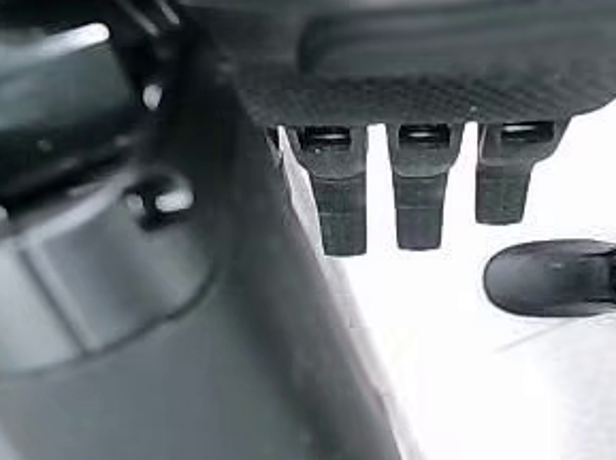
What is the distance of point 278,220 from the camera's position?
0.067 m

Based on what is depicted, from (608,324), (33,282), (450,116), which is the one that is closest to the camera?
(33,282)

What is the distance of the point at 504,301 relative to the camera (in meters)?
0.583

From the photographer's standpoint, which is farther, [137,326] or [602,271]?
[602,271]

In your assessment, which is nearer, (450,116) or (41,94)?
(41,94)

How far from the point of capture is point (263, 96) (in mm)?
79

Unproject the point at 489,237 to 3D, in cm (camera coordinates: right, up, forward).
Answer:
(16.6, -0.7, 58.0)

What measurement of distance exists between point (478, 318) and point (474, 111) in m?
0.518

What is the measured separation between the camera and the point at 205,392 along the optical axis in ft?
0.201

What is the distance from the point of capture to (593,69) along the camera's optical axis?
0.073 metres

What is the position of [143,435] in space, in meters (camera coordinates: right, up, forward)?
(-0.016, -0.020, 0.061)

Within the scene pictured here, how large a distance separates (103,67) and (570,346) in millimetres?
572

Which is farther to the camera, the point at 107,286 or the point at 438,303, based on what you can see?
the point at 438,303

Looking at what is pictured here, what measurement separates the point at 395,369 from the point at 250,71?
0.552m

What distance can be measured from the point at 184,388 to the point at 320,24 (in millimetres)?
37

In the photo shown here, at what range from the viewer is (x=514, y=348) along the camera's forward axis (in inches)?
22.37

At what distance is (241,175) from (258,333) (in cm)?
1.6

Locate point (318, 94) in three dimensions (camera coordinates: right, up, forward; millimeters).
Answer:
(1, 16, 81)

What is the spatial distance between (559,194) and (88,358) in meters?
0.567

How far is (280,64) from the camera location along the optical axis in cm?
7.1

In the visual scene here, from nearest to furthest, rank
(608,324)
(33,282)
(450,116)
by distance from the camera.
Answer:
1. (33,282)
2. (450,116)
3. (608,324)

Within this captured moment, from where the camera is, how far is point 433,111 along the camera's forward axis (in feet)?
0.292

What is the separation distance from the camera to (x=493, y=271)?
584 millimetres
